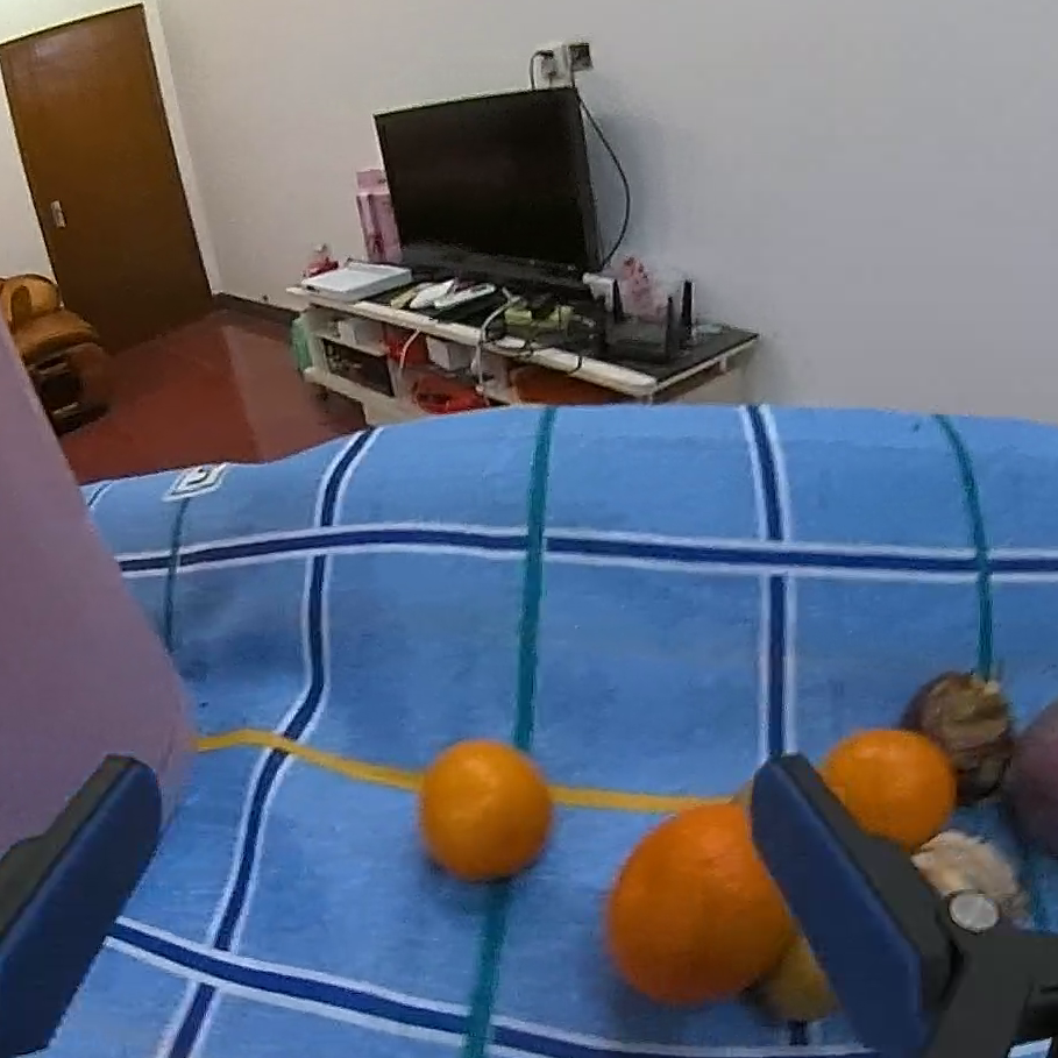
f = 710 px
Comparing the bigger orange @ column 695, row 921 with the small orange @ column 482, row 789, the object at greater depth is the small orange.
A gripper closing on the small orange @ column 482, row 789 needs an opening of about 3.5 cm.
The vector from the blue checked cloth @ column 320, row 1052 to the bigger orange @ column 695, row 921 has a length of 9.5 cm.
